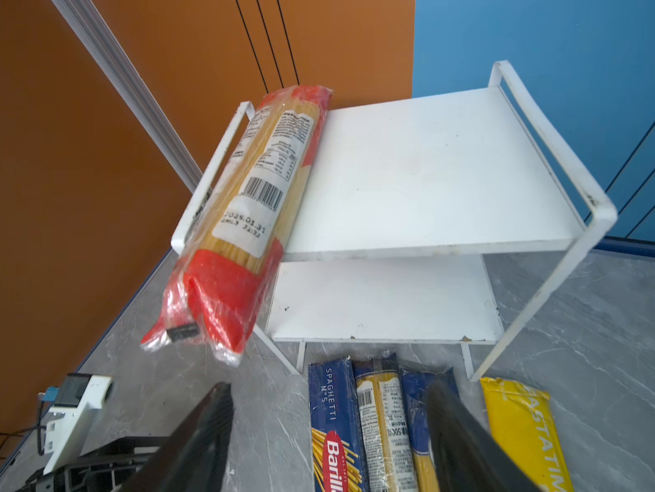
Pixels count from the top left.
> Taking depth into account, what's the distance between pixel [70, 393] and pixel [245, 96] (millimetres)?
Around 515 mm
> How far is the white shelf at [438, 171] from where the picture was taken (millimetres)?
Around 235 mm
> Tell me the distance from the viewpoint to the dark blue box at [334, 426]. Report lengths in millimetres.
Around 405 mm
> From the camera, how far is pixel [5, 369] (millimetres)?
Around 533 mm
